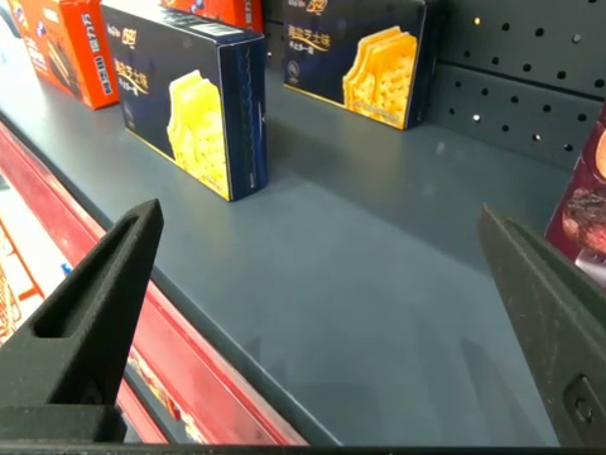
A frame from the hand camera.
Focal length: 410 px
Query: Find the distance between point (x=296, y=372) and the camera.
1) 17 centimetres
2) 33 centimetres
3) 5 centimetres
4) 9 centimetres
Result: 1
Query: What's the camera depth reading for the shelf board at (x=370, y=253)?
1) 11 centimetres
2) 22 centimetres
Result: 2
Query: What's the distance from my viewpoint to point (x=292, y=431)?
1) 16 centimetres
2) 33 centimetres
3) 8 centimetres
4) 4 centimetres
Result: 1
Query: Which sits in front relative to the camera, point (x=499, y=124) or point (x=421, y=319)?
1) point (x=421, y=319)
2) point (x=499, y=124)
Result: 1
